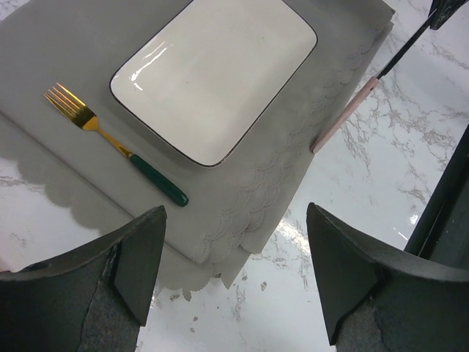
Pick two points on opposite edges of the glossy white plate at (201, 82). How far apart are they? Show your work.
Physical span ≈ 15.6 cm
Opposite edges: (166, 25), (267, 105)
Span in pixels = sqrt((267 - 166)^2 + (105 - 25)^2) = 129 px
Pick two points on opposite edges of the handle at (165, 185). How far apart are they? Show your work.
Physical span ≈ 8.3 cm
Opposite edges: (131, 155), (186, 204)
Span in pixels = sqrt((186 - 131)^2 + (204 - 155)^2) = 74 px
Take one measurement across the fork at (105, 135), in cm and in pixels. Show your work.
Physical span ≈ 19.9 cm
Opposite edges: (50, 89), (187, 203)
Span in pixels = sqrt((187 - 50)^2 + (203 - 89)^2) = 178 px
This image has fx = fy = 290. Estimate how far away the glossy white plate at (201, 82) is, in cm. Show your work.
Depth = focal length * physical span / span in pixels = 290 * 15.6 / 129 = 35.1 cm
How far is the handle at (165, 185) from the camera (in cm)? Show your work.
Depth = focal length * physical span / span in pixels = 290 * 8.3 / 74 = 32.5 cm
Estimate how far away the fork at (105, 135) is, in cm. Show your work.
Depth = focal length * physical span / span in pixels = 290 * 19.9 / 178 = 32.4 cm
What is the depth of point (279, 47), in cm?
39.0
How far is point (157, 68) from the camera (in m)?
0.34
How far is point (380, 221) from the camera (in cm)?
39.6
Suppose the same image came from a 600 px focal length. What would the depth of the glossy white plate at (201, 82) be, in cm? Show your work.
Depth = focal length * physical span / span in pixels = 600 * 15.6 / 129 = 72.6 cm
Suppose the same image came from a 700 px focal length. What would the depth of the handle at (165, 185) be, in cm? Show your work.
Depth = focal length * physical span / span in pixels = 700 * 8.3 / 74 = 78.5 cm
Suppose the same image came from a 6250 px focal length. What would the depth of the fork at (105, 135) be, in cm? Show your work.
Depth = focal length * physical span / span in pixels = 6250 * 19.9 / 178 = 698.7 cm
